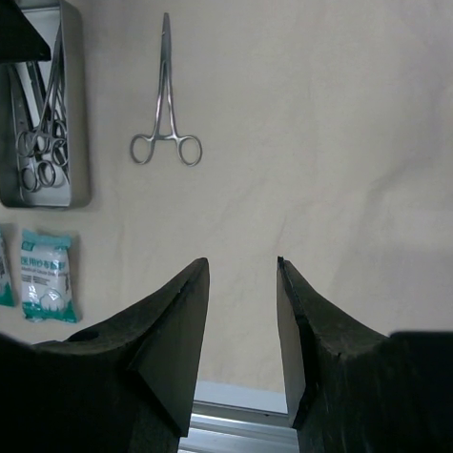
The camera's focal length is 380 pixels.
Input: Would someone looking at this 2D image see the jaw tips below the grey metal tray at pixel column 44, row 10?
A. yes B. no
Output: A. yes
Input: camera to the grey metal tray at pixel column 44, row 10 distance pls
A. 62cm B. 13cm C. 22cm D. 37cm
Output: D. 37cm
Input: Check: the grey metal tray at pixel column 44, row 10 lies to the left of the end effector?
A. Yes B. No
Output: A. Yes
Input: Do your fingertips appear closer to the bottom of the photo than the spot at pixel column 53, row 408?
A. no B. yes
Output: A. no
